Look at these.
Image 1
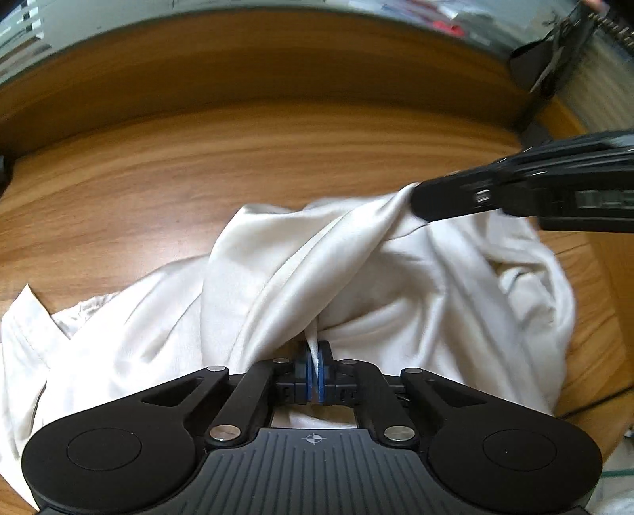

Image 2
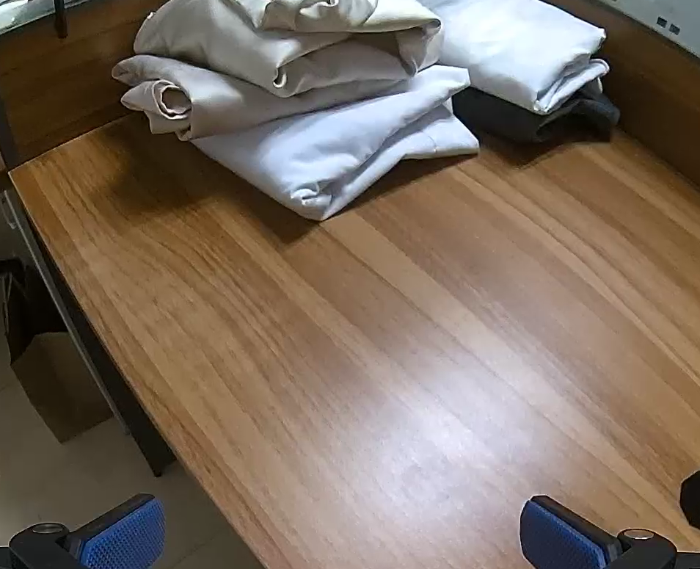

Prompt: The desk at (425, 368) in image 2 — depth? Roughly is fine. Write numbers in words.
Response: Thirty-four centimetres.

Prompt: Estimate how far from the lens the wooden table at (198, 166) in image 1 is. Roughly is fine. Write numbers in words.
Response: Twenty-six centimetres.

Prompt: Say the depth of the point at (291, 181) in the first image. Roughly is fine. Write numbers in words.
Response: Twenty-seven centimetres.

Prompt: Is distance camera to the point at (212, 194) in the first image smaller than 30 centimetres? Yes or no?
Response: Yes.

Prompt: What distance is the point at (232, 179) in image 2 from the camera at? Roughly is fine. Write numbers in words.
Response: Forty-five centimetres.

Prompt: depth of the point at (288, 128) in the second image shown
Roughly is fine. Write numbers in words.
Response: Forty-two centimetres.

